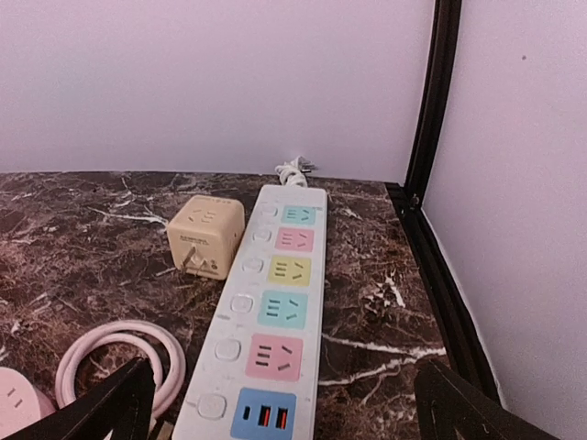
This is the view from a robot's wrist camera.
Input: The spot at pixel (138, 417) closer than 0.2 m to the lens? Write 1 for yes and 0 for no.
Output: 1
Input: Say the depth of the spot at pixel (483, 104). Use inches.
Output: 12.0 in.
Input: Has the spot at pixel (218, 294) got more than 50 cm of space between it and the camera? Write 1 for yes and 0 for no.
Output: 0
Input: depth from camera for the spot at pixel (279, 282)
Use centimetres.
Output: 24.7 cm.
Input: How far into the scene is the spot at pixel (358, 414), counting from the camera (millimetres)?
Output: 184 mm.
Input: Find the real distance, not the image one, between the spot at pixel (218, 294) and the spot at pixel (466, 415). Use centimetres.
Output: 23.9 cm.
